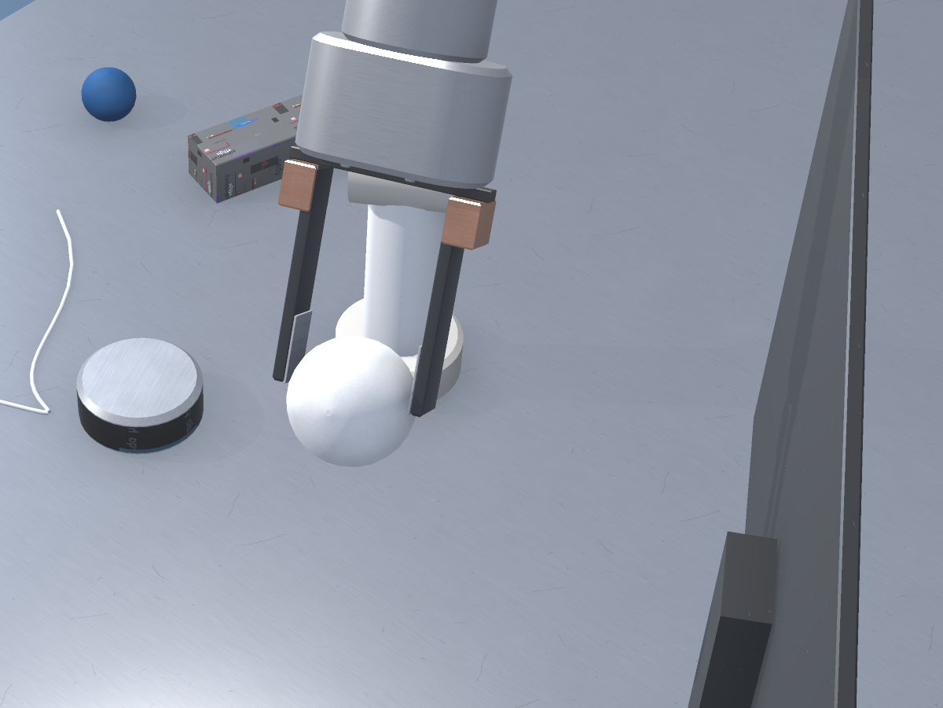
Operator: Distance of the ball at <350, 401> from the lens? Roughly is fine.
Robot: 108 centimeters.
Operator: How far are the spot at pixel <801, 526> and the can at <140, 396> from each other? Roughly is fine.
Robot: 60 centimeters.
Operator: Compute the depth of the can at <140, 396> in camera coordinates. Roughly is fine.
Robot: 147 centimeters.
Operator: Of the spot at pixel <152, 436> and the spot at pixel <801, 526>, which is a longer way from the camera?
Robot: The spot at pixel <152, 436>.
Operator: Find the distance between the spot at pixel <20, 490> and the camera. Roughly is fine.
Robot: 145 centimeters.
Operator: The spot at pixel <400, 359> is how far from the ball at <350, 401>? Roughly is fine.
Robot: 4 centimeters.
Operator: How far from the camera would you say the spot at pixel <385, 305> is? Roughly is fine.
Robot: 148 centimeters.
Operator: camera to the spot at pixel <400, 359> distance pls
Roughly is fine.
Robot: 111 centimeters.
